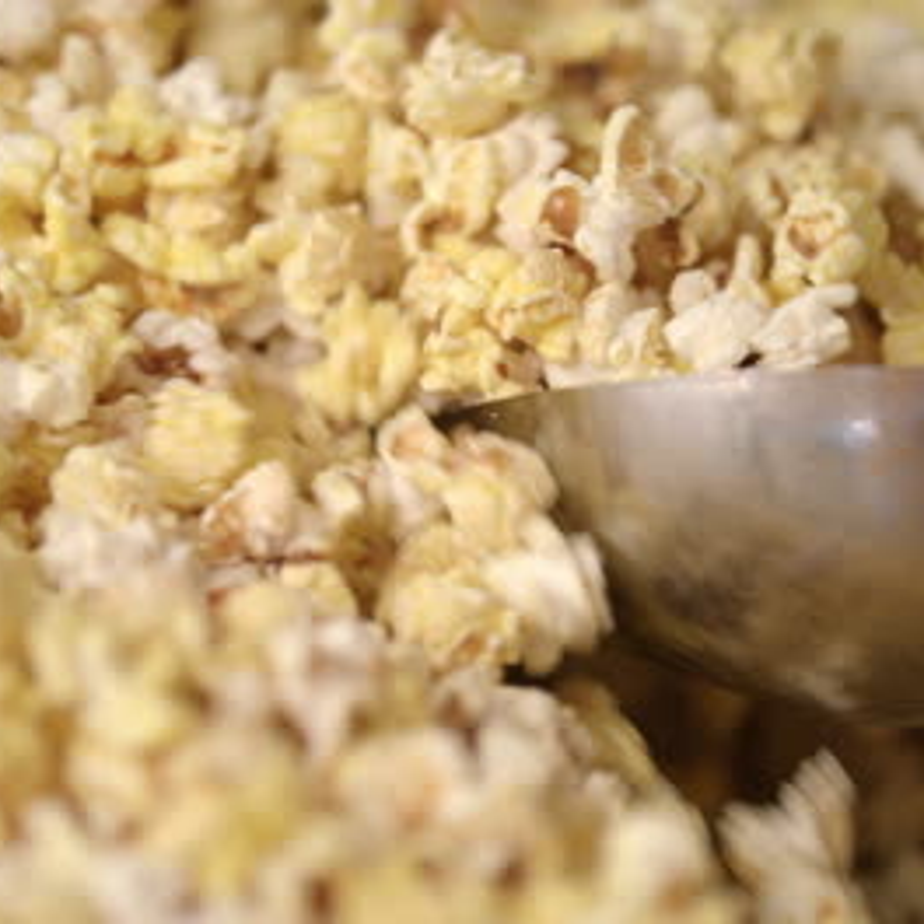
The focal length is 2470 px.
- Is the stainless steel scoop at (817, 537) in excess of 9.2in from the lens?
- Yes.
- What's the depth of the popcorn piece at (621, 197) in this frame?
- Around 45.7cm.
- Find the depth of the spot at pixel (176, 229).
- 47.6cm or so.
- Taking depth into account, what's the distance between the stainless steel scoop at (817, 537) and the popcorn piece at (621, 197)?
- Around 7.8cm.
